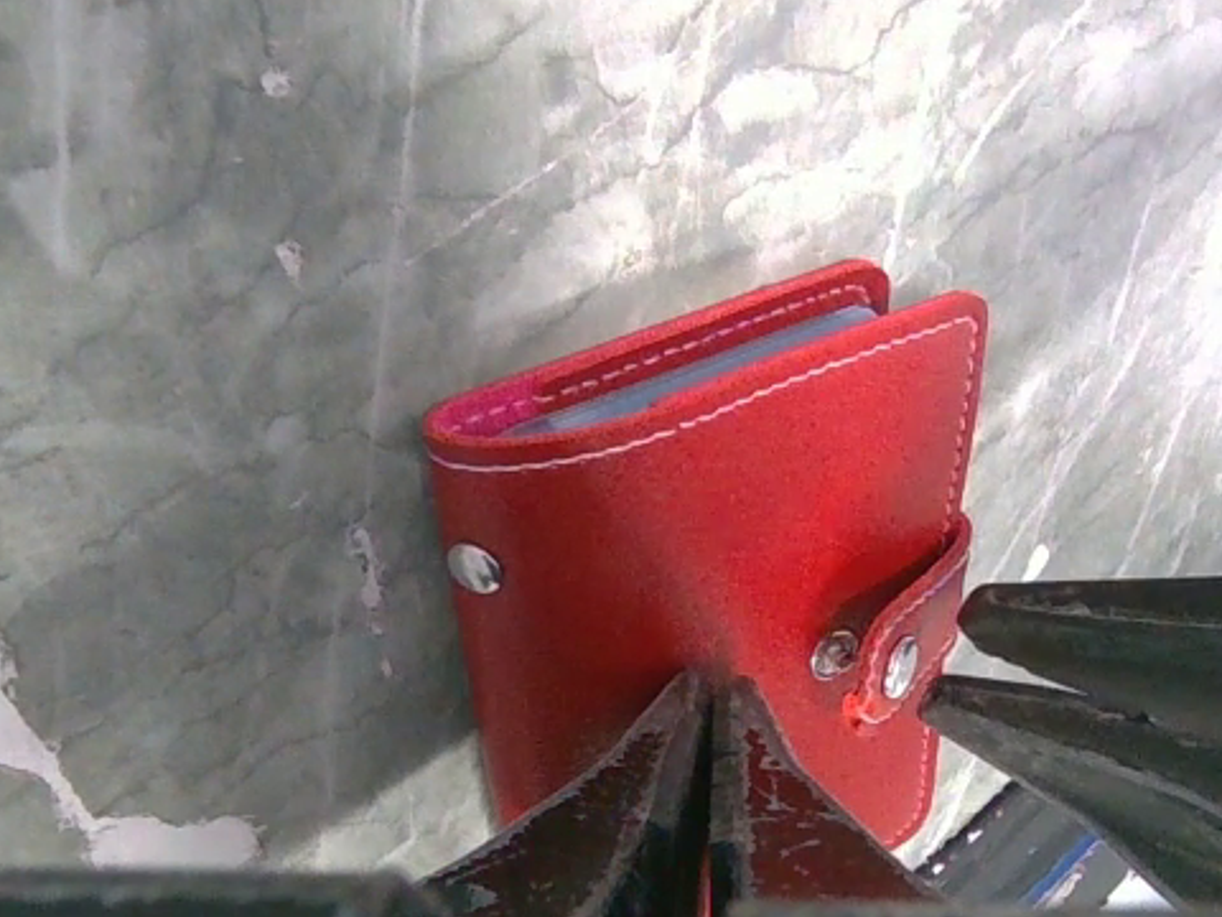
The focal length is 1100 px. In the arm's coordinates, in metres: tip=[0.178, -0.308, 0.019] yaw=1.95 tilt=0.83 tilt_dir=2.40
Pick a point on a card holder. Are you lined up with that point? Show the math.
Card holder: pixel (709, 523)
Spot straight below the gripper: (637, 641)
Gap right in the image ~ -0.001 m
Gap up in the image ~ 0.027 m
Image right, in the arm's axes = (cos(yaw), sin(yaw)) = (cos(1.95), sin(1.95)) = (-0.370, 0.929)
Image up, in the arm's axes = (-sin(yaw), cos(yaw)) = (-0.929, -0.370)
Move = gap right * image right + gap up * image up = -0.001 * (-0.370, 0.929) + 0.027 * (-0.929, -0.370) = (-0.025, -0.011) m
New position = tip + move = (0.178, -0.308) + (-0.025, -0.011) = (0.153, -0.319) m
Length of the move = sqrt((-0.025)**2 + (-0.011)**2) = 0.027 m
Lined up (within 0.02 m)? 0.027 >= 0.02, so no
